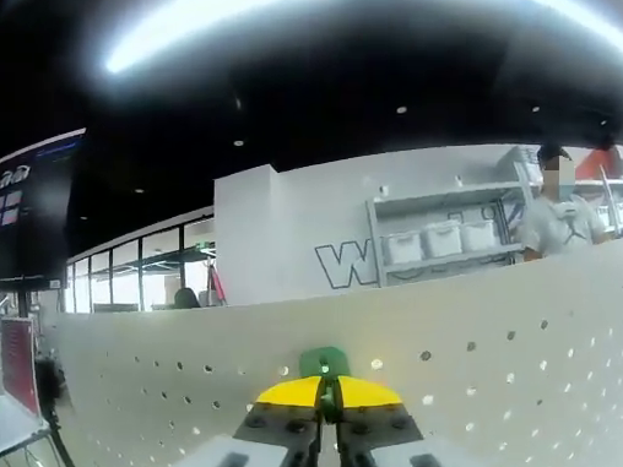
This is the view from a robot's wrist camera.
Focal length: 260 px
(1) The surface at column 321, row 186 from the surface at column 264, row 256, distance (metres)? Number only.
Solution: 1.0
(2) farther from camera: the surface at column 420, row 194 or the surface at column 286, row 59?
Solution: surface at column 420, row 194
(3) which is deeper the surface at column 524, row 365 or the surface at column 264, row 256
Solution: surface at column 264, row 256
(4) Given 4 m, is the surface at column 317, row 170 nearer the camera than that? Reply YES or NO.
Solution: YES
